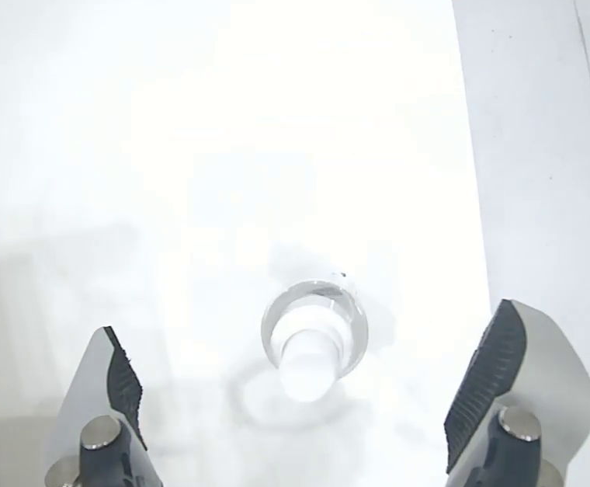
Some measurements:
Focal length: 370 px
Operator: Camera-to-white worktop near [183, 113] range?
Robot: 229 millimeters
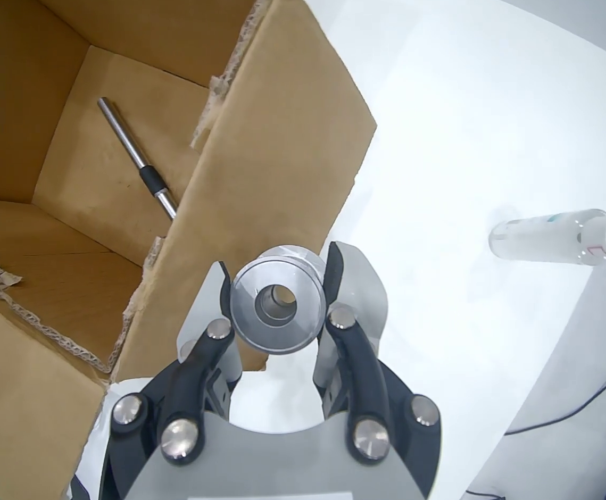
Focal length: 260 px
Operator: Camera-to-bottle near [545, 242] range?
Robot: 196 millimeters
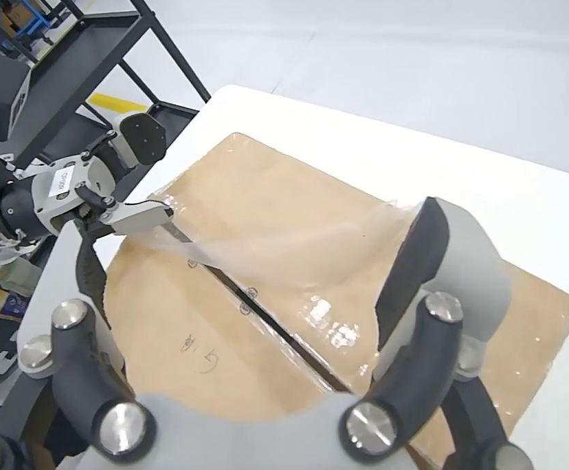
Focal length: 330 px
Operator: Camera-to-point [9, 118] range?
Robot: 218 millimeters
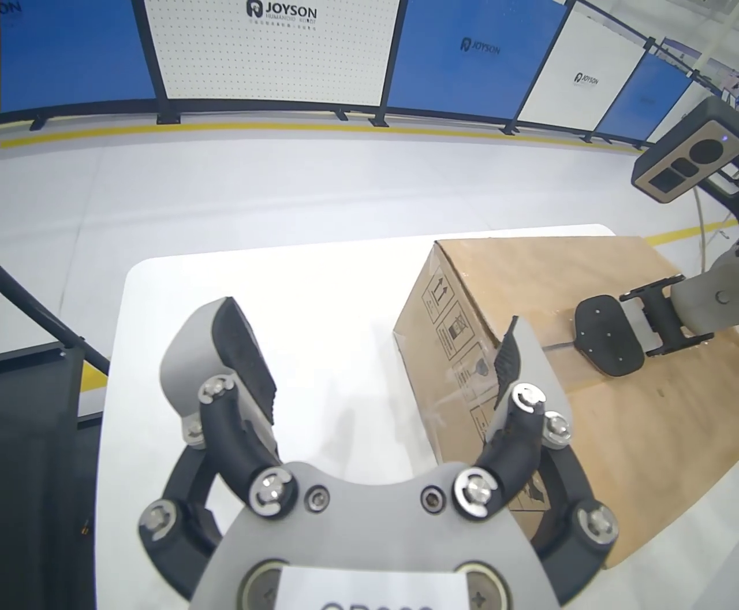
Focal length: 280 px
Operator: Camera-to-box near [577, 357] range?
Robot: 197 millimeters
